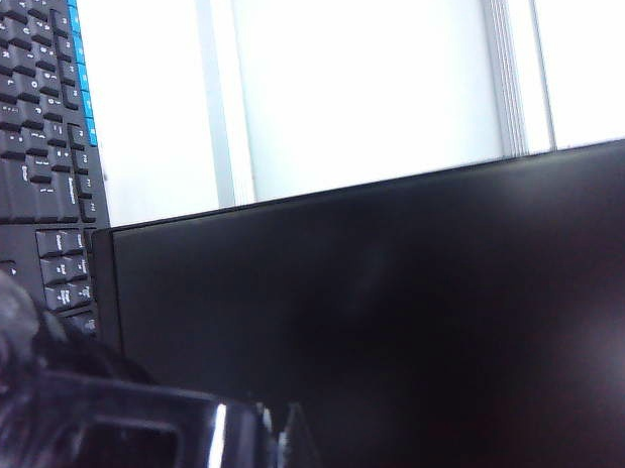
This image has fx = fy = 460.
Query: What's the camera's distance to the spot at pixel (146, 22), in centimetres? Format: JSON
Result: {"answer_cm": 46.7}
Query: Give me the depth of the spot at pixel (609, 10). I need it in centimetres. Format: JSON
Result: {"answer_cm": 36.6}
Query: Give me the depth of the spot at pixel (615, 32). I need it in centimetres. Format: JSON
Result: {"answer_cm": 36.5}
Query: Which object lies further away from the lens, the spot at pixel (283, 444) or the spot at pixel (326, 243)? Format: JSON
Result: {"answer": "spot at pixel (326, 243)"}
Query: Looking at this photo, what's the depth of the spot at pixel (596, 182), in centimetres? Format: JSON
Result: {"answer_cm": 20.6}
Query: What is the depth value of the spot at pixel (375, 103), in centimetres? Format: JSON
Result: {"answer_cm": 42.9}
